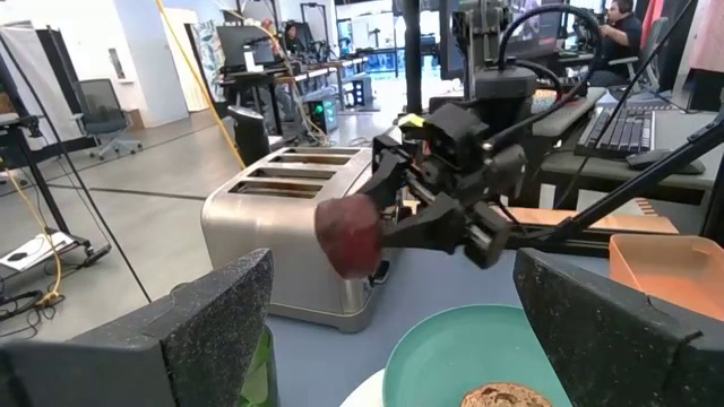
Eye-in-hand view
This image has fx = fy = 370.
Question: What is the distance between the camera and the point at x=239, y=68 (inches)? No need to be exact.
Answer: It's roughly 156 inches from the lens.

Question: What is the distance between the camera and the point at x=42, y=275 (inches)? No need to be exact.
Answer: It's roughly 97 inches from the lens.

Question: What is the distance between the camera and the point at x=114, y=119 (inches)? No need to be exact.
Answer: It's roughly 208 inches from the lens.

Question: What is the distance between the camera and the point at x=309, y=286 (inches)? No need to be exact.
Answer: It's roughly 20 inches from the lens.

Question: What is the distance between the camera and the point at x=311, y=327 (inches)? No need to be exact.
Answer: It's roughly 21 inches from the lens.

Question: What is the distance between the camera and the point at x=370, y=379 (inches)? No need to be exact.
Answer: It's roughly 17 inches from the lens.

